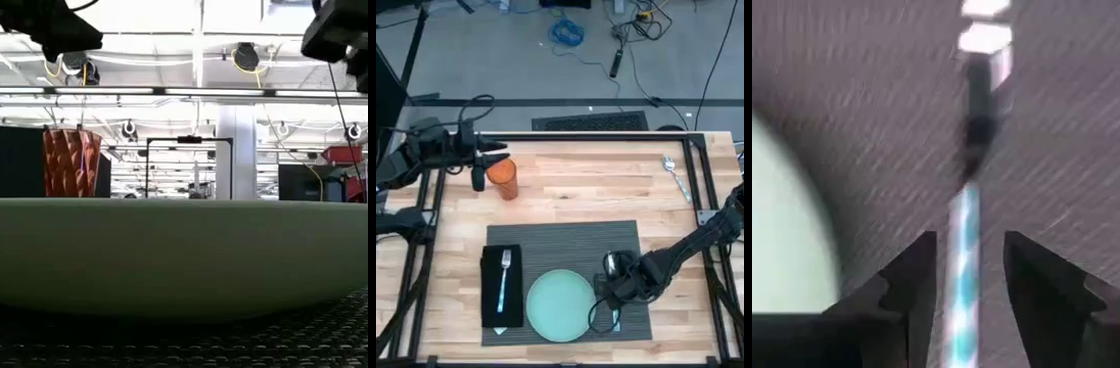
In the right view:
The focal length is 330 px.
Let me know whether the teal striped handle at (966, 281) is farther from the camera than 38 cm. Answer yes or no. no
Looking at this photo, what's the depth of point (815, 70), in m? Around 0.162 m.
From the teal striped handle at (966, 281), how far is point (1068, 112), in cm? Estimated: 9.9 cm.
